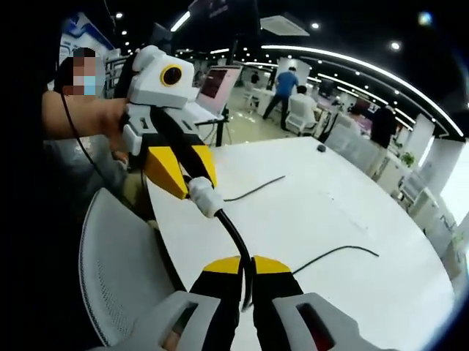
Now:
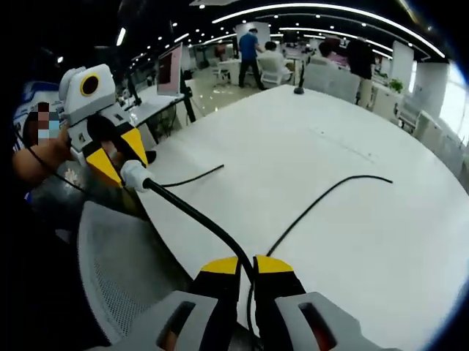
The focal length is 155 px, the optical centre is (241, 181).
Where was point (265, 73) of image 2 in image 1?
[292, 115]
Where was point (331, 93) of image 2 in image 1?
[348, 158]
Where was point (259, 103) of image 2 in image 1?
[284, 149]
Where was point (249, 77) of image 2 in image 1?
[276, 113]
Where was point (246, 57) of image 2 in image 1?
[280, 93]
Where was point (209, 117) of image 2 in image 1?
[238, 147]
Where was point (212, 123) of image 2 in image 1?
[240, 154]
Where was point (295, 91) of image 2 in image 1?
[318, 148]
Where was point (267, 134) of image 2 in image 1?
[286, 186]
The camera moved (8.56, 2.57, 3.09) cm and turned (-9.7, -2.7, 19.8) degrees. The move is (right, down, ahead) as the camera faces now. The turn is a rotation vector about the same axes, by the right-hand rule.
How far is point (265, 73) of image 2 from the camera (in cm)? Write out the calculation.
Same point in image 1: (292, 115)
Lens distortion: too large to triangulate
Depth by eye ≈ 224.7 cm
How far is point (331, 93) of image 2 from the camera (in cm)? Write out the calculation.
Same point in image 1: (348, 158)
Lens distortion: too large to triangulate
Depth by eye ≈ 87.9 cm
